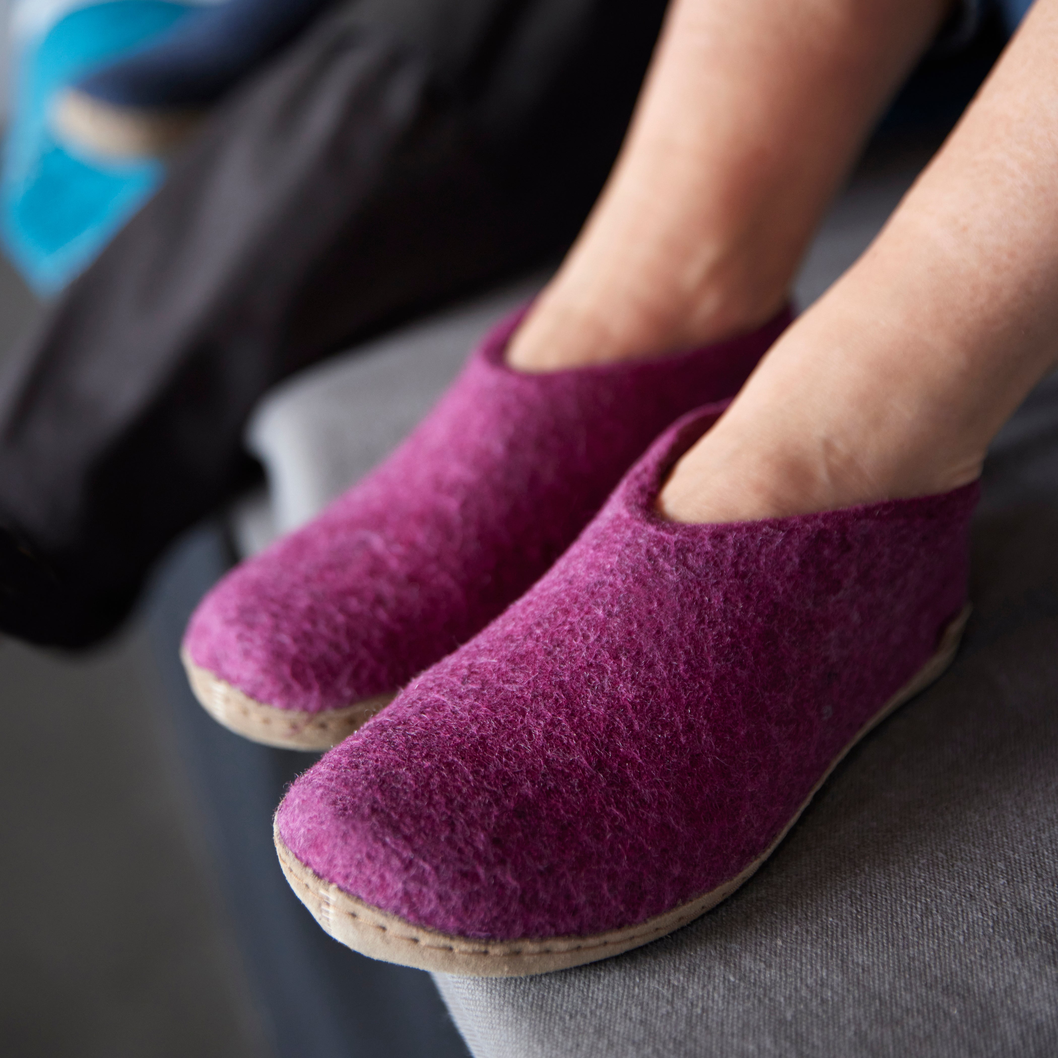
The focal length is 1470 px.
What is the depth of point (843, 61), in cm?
57.1
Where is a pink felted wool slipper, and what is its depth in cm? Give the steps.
Location: (624, 730)
Edge pixels: (323, 921), (973, 503)
Size in pixels = √((973 − 323)² + (921 − 503)²) = 773 px
Physical size ≈ 22.9 cm
Distance = focal length × physical size / size in pixels = 1470 × 22.9 / 773 = 43.5 cm
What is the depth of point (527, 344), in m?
0.590
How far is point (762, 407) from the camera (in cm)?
48.2
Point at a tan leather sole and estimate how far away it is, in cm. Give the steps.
Location: (548, 950)
Edge pixels: (358, 950), (955, 649)
Size in pixels = √((955 − 358)² + (950 − 649)²) = 669 px
Physical size ≈ 18.7 cm
Distance = focal length × physical size / size in pixels = 1470 × 18.7 / 669 = 41.1 cm
